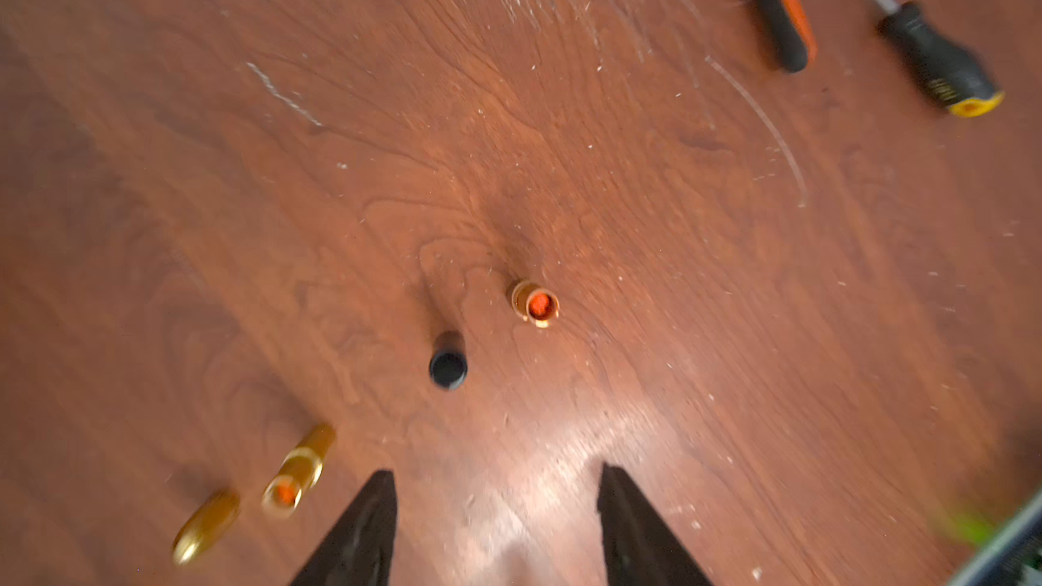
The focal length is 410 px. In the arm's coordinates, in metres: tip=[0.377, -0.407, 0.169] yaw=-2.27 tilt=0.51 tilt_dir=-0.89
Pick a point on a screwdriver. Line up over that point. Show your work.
Screwdriver: at (935, 61)
Where the gripper would land: (475, 344)
Error right in the image ≈ 0.310 m
Error up in the image ≈ 0.176 m
Image right, in the arm's axes = (cos(yaw), sin(yaw)) = (cos(-2.27), sin(-2.27)) = (-0.644, -0.765)
Image up, in the arm's axes = (-sin(yaw), cos(yaw)) = (0.765, -0.644)
Move = error right × image right + error up × image up = 0.310 × (-0.644, -0.765) + 0.176 × (0.765, -0.644) = (-0.065, -0.350) m
Target = tip + move = (0.377, -0.407) + (-0.065, -0.350) = (0.312, -0.757) m
Distance to move = √((-0.065)² + (-0.350)²) = 0.356 m
Already lined up (within 0.02 m)? 0.356 ≥ 0.02, so no
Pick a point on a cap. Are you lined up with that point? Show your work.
Cap: at (449, 363)
Where the gripper would land: (475, 344)
Error right in the image ≈ -0.016 m
Error up in the image ≈ -0.001 m
Image right, in the arm's axes = (cos(yaw), sin(yaw)) = (cos(-2.27), sin(-2.27)) = (-0.644, -0.765)
Image up, in the arm's axes = (-sin(yaw), cos(yaw)) = (0.765, -0.644)
Move = error right × image right + error up × image up = -0.016 × (-0.644, -0.765) + (-0.001) × (0.765, -0.644) = (0.010, 0.013) m
Target = tip + move = (0.377, -0.407) + (0.010, 0.013) = (0.387, -0.394) m
Distance to move = √(0.010² + 0.013²) = 0.016 m
Lined up (within 0.02 m)? 0.016 < 0.02, so yes
